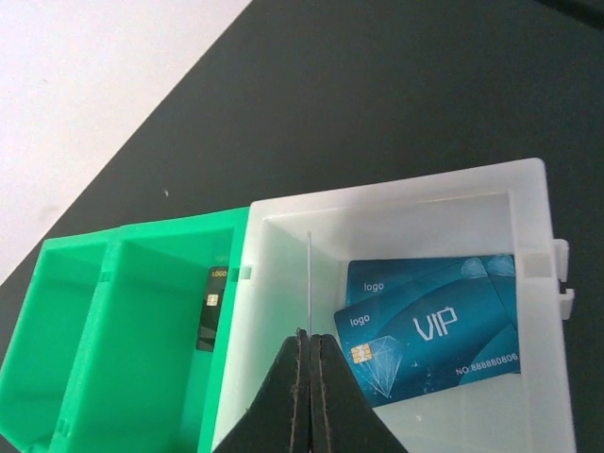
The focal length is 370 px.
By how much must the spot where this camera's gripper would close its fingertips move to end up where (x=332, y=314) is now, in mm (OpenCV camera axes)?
(17, 18, 121)

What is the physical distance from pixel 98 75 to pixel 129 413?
35.5cm

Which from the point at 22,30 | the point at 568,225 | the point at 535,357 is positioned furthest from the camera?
the point at 22,30

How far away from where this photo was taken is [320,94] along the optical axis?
298 millimetres

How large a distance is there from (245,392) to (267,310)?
0.035 meters

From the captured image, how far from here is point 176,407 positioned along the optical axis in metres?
0.261

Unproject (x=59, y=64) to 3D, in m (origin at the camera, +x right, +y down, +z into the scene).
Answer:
(-0.251, -0.172, 0.384)

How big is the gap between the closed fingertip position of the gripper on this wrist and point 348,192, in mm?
75

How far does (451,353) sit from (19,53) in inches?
18.18

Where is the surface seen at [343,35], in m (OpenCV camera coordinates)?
(0.038, -0.162, 0.308)

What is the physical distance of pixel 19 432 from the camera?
284mm

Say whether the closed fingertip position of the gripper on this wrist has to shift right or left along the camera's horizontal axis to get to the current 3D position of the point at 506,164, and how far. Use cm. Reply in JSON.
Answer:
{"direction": "right", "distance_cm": 6.5}

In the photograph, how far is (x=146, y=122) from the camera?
1.504 feet

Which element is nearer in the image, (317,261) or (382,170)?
(317,261)

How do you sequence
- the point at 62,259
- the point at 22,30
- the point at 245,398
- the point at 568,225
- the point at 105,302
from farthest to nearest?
1. the point at 22,30
2. the point at 62,259
3. the point at 105,302
4. the point at 568,225
5. the point at 245,398

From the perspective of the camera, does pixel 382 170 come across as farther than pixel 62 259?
No

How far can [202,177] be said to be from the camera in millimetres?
352

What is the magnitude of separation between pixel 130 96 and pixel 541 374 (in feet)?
1.550

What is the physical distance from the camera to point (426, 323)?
7.28 inches

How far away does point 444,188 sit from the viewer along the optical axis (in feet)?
0.423

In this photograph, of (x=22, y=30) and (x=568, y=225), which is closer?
(x=568, y=225)

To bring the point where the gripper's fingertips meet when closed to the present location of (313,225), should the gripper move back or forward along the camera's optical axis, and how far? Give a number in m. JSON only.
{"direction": "forward", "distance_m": 0.074}

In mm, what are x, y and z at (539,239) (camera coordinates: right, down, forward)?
(71, 3, 108)

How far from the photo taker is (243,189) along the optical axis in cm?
31.2

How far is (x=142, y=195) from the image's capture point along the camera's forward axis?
1.331 ft

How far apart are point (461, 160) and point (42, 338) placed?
1.128ft

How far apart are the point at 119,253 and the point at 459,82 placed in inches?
9.57
